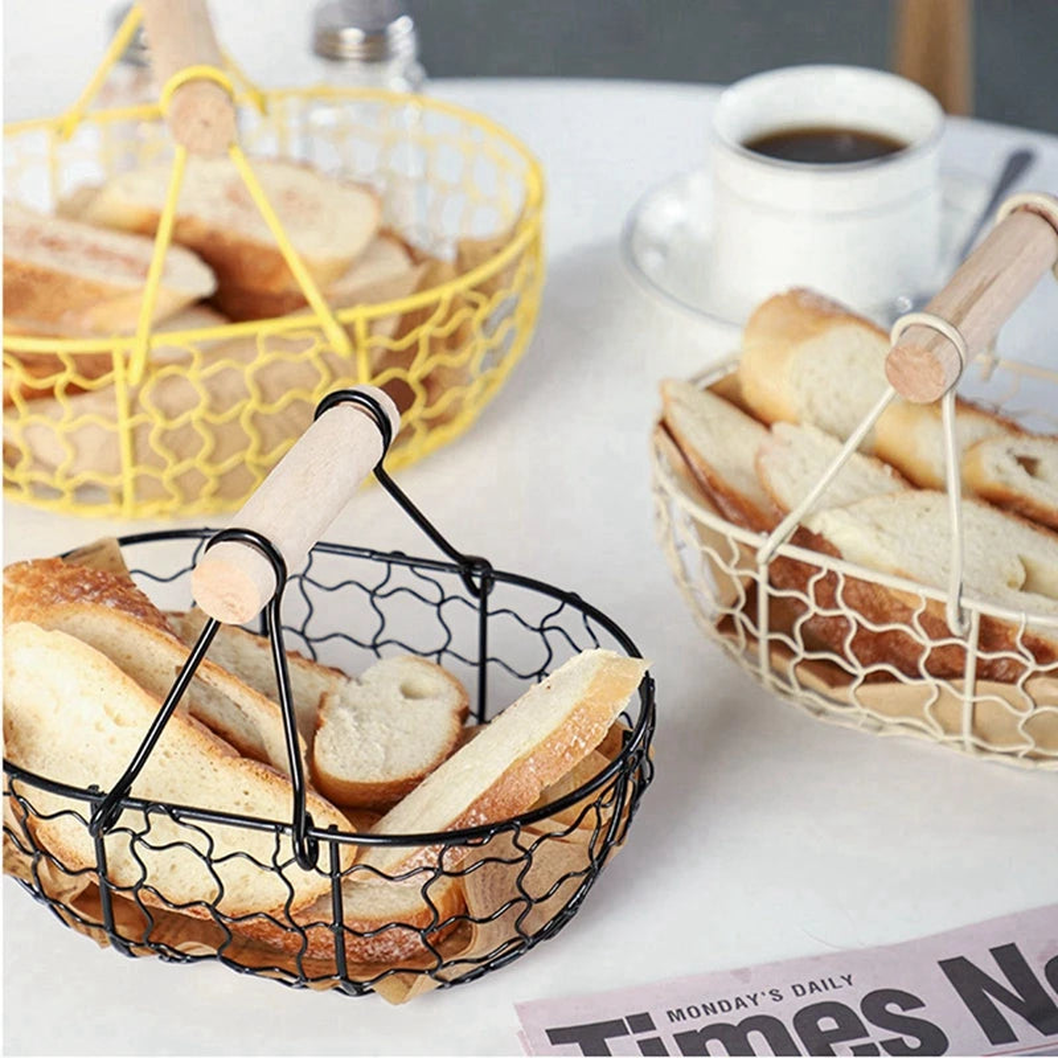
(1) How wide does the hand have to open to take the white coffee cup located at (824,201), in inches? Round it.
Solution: 4 inches
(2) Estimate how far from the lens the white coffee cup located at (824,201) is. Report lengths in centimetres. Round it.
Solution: 89 centimetres
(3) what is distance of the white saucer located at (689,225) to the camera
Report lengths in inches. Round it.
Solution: 38 inches
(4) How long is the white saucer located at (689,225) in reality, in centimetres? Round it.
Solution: 13 centimetres
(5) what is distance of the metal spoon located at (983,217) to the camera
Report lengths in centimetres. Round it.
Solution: 96 centimetres
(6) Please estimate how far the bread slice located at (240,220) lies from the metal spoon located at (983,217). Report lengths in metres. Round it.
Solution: 0.29 metres
